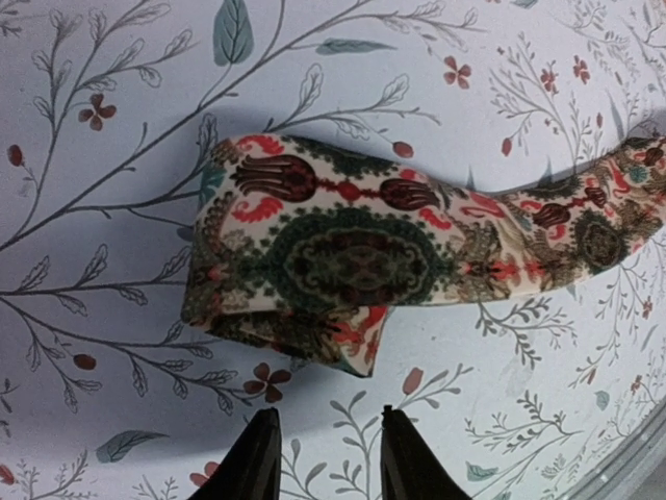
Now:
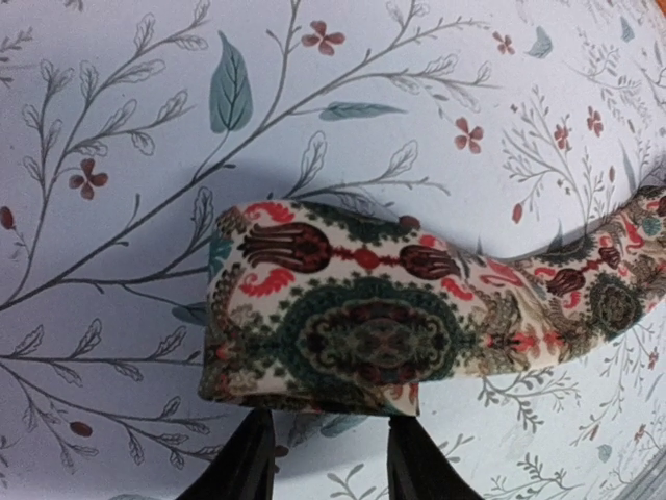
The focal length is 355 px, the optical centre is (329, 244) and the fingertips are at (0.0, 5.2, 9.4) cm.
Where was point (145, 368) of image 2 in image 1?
[149, 291]
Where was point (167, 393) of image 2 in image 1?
[171, 315]
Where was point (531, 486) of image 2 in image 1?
[531, 428]
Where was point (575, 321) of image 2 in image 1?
[560, 251]
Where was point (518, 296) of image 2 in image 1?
[499, 227]
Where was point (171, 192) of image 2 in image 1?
[177, 119]
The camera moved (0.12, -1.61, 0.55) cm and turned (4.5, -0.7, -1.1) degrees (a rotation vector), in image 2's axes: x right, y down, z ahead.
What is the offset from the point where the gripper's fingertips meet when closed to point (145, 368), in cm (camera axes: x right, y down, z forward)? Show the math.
Match in image 1: (149, 291)
Lens distortion: too large to triangulate
Estimated depth ≈ 9.2 cm
Right of the camera ≈ -5.5 cm
Down from the camera ≈ 3.7 cm
Offset = (right, down, depth) − fingertips = (-5.5, 3.7, 9.2) − (0.0, 5.2, 9.4) = (-5.5, -1.5, -0.2) cm
Between the fingers? no
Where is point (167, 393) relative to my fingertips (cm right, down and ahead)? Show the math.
Match in image 1: (171, 315)
Lens distortion: too large to triangulate
Estimated depth ≈ 9.4 cm
Right of the camera ≈ -4.9 cm
Down from the camera ≈ 4.5 cm
Offset = (right, down, depth) − fingertips = (-4.9, 4.5, 9.4) − (0.0, 5.2, 9.4) = (-4.9, -0.7, 0.0) cm
Between the fingers? maybe
